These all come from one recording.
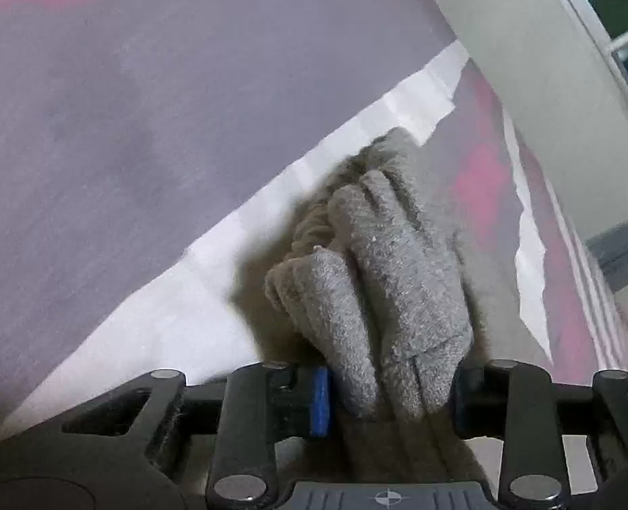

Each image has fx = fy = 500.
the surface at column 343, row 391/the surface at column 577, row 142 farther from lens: surface at column 577, row 142
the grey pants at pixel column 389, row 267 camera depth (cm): 13
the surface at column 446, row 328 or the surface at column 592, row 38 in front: surface at column 446, row 328
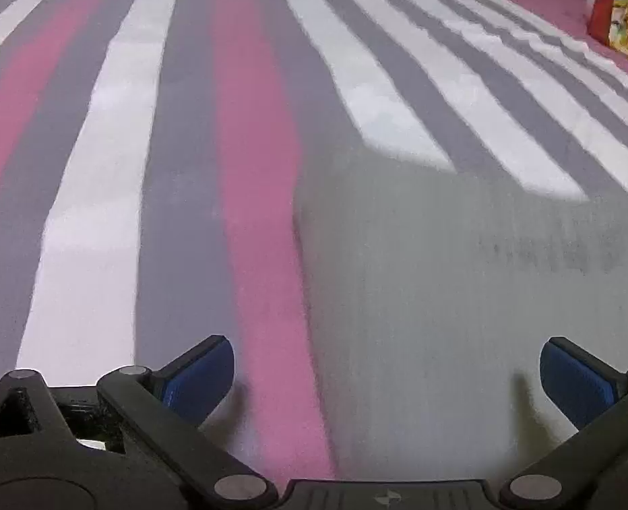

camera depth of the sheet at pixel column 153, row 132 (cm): 35
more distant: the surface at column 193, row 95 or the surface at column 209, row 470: surface at column 193, row 95
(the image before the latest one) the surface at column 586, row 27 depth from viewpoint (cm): 174
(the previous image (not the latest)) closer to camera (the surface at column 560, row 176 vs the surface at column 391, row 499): surface at column 391, row 499
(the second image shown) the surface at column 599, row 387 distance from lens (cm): 10
